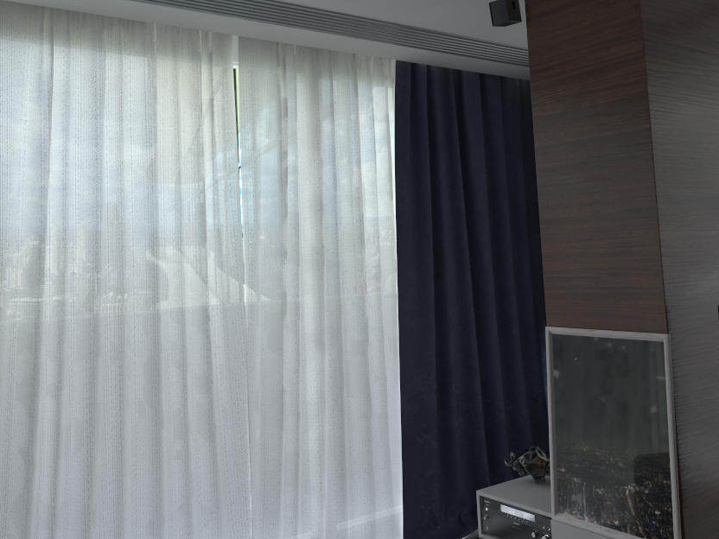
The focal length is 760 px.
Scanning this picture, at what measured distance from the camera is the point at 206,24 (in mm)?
3266

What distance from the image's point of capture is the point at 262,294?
3.65 m

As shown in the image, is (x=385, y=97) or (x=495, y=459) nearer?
(x=385, y=97)

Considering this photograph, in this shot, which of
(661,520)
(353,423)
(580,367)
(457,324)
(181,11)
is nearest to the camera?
(661,520)

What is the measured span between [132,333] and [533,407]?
255cm

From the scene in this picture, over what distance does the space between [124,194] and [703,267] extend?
2.27 metres

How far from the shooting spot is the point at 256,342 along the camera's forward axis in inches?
141

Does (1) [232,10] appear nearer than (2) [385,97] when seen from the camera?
Yes

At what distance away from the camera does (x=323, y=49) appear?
386 cm

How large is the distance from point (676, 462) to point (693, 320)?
475 mm

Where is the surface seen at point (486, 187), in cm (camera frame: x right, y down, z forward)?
(74, -48, 445)

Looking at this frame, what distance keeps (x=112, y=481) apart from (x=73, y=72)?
5.53 feet

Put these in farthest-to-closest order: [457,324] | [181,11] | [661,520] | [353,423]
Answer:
[457,324] > [353,423] > [181,11] > [661,520]

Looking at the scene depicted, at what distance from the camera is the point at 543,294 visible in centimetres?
479

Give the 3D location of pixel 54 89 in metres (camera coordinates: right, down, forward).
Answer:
(-1.26, -0.74, 3.04)

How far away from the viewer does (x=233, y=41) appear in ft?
12.2

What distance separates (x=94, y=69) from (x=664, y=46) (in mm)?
2220

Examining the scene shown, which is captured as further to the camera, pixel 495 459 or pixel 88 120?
pixel 495 459

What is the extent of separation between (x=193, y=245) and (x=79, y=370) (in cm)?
70

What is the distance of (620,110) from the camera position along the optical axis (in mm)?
2681

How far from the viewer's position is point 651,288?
2.64 meters

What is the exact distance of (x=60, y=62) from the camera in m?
3.04

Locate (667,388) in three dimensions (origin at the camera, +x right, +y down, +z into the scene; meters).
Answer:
(1.00, 0.38, 2.60)
